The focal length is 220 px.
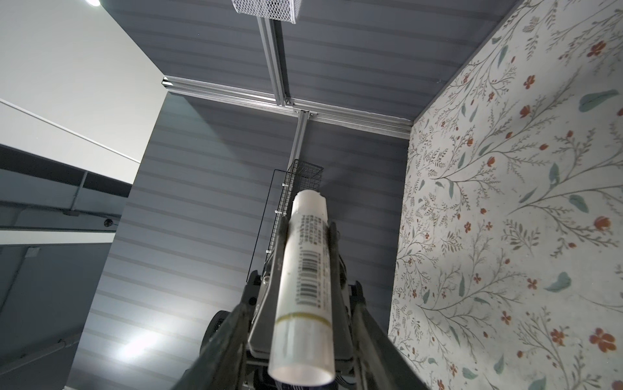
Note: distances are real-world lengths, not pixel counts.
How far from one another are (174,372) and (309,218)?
0.83 m

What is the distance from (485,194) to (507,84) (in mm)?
164

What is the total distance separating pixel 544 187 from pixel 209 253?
78.5 centimetres

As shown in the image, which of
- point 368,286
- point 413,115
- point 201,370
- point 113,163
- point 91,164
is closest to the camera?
point 201,370

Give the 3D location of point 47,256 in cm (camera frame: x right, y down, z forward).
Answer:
(-237.4, 58.7, 204.4)

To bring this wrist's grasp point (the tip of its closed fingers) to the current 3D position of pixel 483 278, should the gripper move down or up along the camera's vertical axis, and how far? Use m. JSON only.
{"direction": "down", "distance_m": 0.069}

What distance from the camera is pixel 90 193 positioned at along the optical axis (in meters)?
2.19

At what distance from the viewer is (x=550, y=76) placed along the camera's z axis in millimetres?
274

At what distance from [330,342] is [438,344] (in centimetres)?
42.5

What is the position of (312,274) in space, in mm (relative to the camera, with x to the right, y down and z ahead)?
(6, 37, 102)

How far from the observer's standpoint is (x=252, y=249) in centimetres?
72.8

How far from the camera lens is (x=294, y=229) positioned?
0.395 feet

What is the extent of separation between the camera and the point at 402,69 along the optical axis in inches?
22.47

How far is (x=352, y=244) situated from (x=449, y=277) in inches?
13.64

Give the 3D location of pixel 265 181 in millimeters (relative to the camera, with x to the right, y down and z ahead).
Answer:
(-125, -30, 774)

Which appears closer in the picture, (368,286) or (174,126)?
(368,286)

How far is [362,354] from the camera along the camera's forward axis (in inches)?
3.15

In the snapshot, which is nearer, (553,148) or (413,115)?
(553,148)

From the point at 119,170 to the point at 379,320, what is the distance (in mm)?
2377

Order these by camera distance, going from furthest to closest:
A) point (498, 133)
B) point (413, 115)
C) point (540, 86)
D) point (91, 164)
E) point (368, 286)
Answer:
point (91, 164) > point (413, 115) > point (368, 286) > point (498, 133) > point (540, 86)

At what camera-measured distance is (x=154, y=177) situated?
2.611 ft

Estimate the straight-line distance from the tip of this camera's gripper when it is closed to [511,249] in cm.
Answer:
33.2

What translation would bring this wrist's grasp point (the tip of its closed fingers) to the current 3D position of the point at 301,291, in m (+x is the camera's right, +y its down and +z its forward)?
(0.002, -0.009, 0.003)

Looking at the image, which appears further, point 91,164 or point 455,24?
point 91,164

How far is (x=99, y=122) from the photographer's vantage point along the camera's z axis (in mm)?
1699

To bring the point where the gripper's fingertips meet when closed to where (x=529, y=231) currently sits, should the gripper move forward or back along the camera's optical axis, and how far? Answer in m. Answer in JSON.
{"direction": "forward", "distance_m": 0.168}

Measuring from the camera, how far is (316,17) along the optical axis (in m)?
0.49
